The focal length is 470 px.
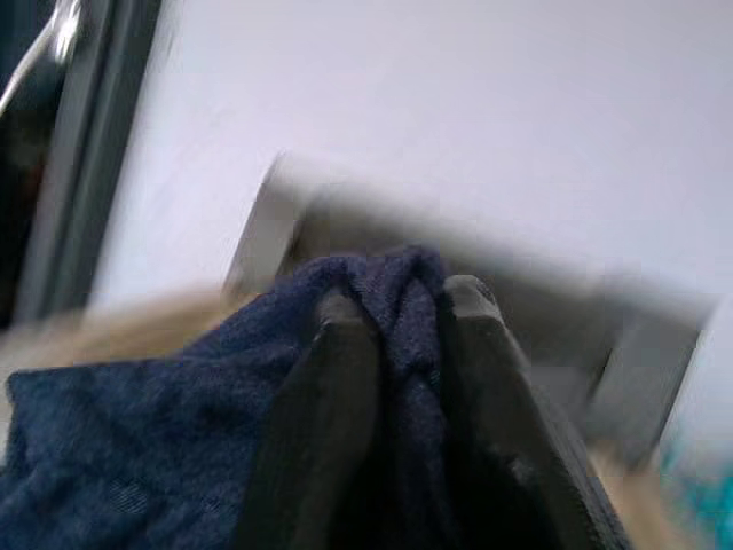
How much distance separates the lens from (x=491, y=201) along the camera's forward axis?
53.0 centimetres

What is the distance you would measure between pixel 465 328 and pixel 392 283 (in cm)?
1.9

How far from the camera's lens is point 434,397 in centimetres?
6.9

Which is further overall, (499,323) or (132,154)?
(132,154)

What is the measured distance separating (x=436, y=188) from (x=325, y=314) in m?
0.497

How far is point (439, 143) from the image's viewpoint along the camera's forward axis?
548 mm

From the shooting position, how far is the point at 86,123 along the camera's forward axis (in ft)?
2.172

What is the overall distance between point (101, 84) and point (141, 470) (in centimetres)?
72.8

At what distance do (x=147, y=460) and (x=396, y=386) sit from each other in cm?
4.3

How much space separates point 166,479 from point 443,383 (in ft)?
0.157

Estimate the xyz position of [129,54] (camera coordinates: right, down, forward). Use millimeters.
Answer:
(-327, -293, 638)

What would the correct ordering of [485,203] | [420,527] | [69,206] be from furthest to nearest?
[69,206] > [485,203] > [420,527]

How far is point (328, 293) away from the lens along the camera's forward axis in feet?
0.291

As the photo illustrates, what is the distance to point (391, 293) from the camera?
8.0 cm

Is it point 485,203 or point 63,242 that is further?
point 63,242

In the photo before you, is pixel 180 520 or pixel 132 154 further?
pixel 132 154

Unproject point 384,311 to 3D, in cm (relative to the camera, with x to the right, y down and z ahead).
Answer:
(0.3, 0.7, 7.7)

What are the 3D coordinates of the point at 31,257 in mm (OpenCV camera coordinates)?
(-516, -15, 711)

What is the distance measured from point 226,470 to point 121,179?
0.747 metres

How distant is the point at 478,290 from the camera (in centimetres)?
8.1

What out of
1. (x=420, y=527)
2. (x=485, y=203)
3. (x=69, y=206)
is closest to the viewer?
(x=420, y=527)

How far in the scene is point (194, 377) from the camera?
0.080m

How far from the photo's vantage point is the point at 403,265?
0.087m
